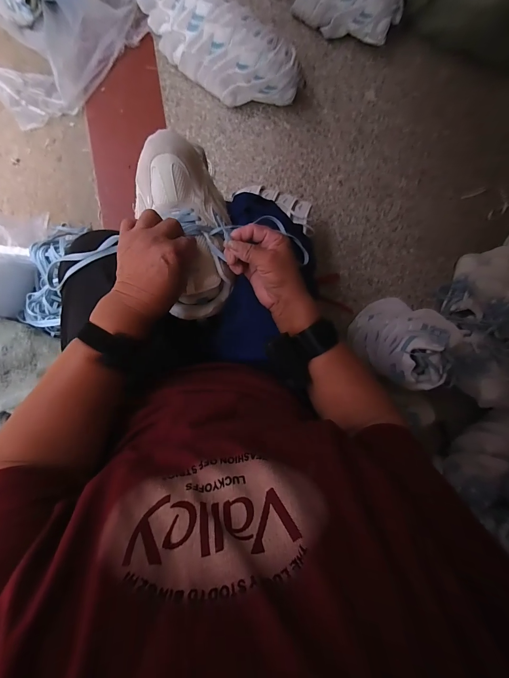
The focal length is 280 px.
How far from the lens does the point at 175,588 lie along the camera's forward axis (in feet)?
0.549

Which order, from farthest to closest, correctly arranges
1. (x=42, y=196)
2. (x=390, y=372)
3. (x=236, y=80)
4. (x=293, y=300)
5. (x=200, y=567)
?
(x=42, y=196) → (x=236, y=80) → (x=390, y=372) → (x=293, y=300) → (x=200, y=567)

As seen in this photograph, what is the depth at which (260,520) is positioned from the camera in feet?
0.670

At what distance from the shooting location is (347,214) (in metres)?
0.873

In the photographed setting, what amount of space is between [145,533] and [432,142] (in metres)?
1.230

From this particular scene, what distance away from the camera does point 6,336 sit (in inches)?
25.50

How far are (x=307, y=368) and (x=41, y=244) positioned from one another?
67.7cm

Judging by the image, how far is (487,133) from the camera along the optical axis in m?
1.023

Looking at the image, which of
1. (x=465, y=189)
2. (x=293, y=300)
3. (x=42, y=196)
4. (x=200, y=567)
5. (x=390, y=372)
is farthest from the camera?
(x=465, y=189)

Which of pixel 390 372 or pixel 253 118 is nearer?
pixel 390 372

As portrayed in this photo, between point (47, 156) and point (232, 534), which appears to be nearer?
point (232, 534)

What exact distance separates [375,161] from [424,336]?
0.618 m

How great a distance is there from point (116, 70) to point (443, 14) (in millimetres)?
958

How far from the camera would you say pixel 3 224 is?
666 millimetres

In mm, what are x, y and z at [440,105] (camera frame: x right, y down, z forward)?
(606, -760, 926)

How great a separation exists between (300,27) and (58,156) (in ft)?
2.657

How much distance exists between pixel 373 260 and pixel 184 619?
911mm

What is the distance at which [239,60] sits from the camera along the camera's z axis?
0.706m

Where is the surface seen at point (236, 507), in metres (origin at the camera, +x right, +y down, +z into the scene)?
(-0.013, 0.126, 0.212)

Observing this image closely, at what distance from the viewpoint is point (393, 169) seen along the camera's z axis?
35.01 inches

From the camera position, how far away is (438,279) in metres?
0.895

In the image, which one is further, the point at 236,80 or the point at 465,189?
the point at 465,189

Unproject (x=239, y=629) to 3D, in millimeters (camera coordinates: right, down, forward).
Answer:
(-8, 157, 154)
